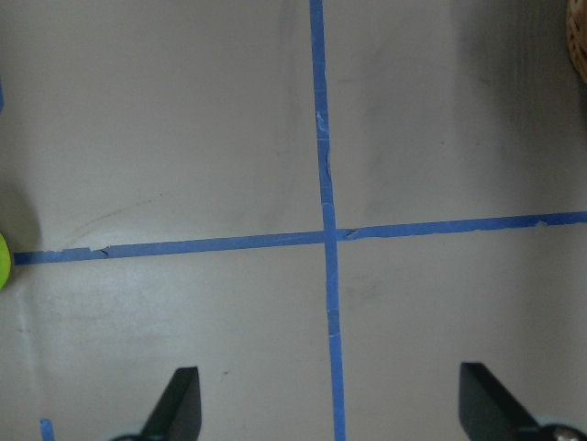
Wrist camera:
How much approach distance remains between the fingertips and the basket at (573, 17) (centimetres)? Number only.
17.9
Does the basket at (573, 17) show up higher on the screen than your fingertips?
yes
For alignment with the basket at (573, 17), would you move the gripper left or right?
right
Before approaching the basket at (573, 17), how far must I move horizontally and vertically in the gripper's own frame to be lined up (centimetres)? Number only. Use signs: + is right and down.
[19.5, -19.3]
